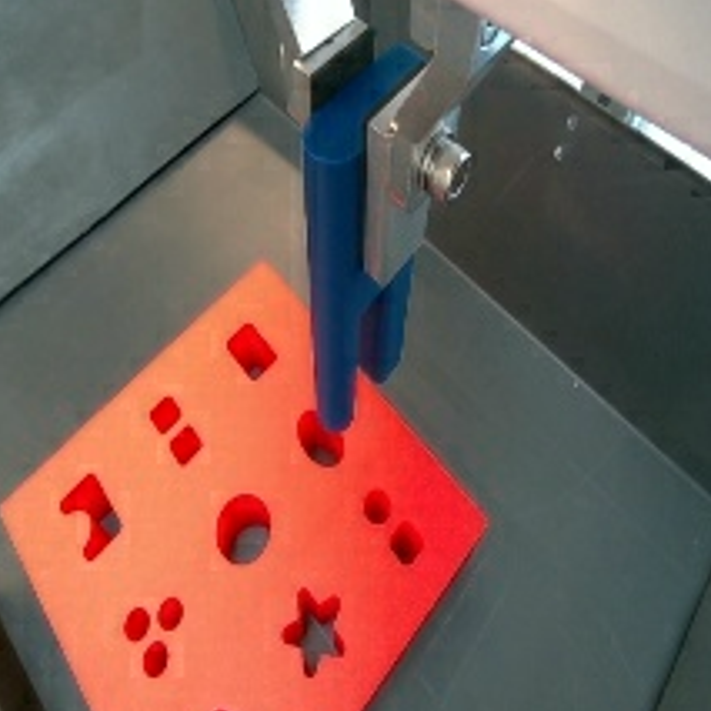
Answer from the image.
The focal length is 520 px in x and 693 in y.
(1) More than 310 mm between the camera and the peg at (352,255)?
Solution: No.
